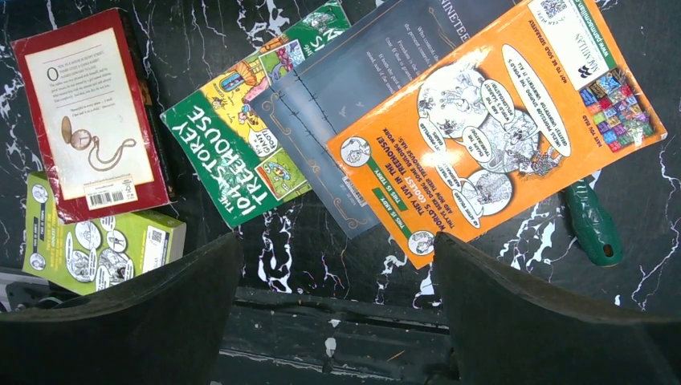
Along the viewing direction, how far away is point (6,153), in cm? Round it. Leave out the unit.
44

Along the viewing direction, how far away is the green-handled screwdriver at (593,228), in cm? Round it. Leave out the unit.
28

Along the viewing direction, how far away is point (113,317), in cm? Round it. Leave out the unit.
7

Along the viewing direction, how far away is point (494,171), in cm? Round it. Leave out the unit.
26

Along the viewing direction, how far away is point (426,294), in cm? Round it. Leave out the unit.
35

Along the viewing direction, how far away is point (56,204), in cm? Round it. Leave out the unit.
37

